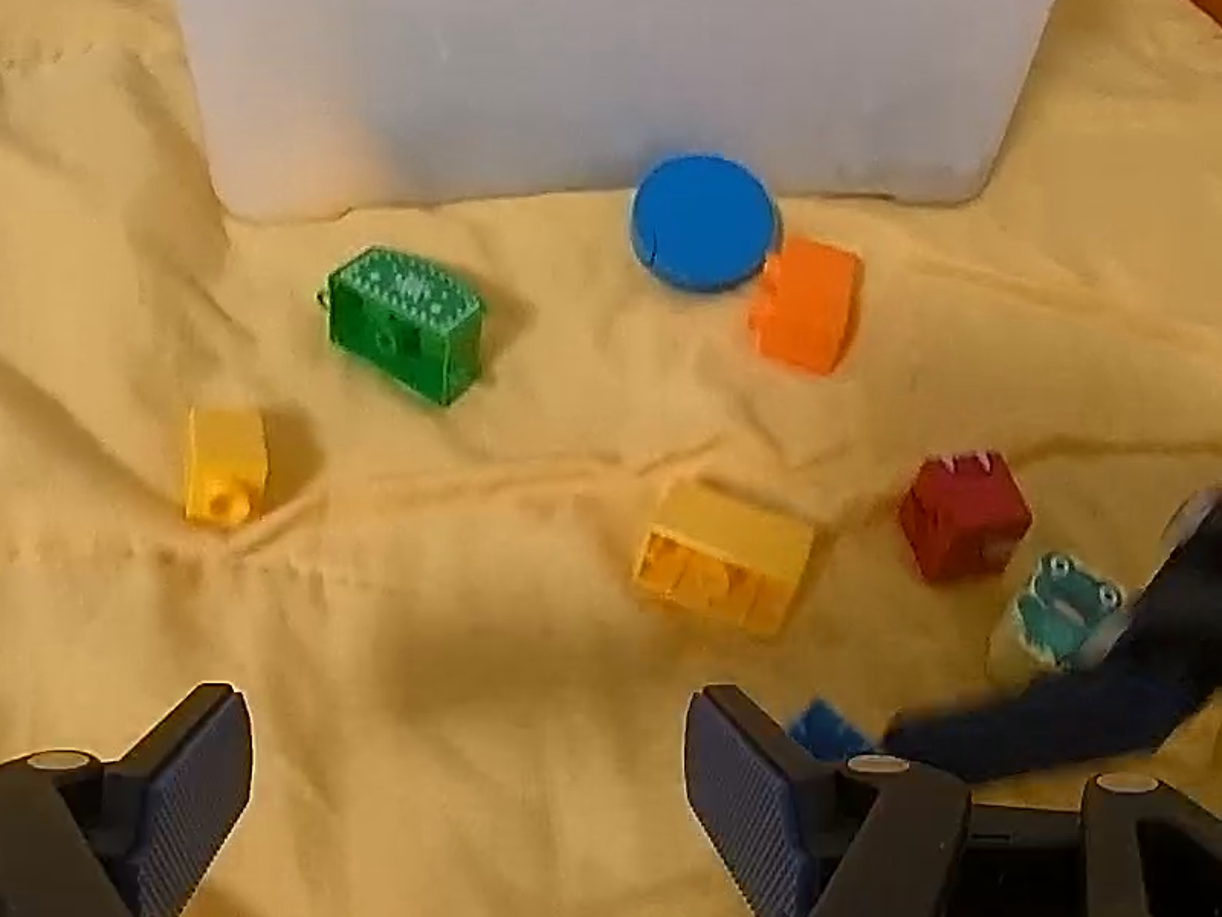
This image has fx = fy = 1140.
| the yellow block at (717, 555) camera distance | 217 mm |
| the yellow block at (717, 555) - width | 31 mm |
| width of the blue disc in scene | 40 mm |
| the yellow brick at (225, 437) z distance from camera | 235 mm |
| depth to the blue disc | 296 mm |
